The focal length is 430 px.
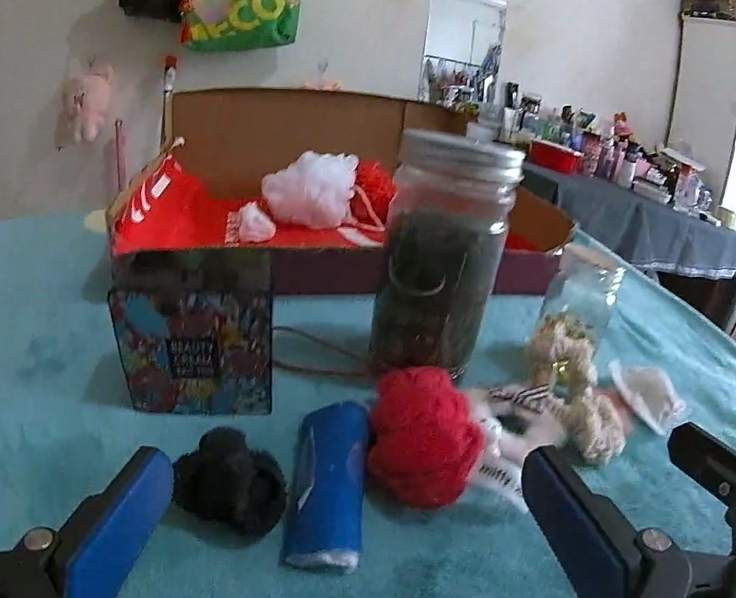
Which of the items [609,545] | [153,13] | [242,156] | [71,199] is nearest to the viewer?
[609,545]

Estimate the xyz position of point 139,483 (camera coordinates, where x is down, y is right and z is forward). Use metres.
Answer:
(0.043, -0.054, 0.083)

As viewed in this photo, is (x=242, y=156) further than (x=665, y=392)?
Yes

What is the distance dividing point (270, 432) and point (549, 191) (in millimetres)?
875

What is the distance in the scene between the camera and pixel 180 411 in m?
0.18

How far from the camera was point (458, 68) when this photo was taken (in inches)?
51.48

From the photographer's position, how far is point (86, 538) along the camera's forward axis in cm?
5.8

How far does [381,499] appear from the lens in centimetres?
15.3

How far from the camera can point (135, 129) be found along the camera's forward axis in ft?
3.71

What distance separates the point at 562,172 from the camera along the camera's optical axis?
111.4cm

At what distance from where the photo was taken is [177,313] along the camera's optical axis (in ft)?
0.51

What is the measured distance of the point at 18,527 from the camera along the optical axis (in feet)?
0.33

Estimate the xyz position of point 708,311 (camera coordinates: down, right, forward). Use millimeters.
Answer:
(18, 1361, 1288)

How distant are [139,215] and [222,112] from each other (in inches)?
7.65

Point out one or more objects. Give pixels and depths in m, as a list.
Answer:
- tall jar (441, 264): 0.184 m
- blue roll (327, 488): 0.138 m
- cardboard box (317, 126): 0.477 m

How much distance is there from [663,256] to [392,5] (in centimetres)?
114.4

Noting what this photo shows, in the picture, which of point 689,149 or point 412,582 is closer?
point 412,582

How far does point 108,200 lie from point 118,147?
20.5 centimetres
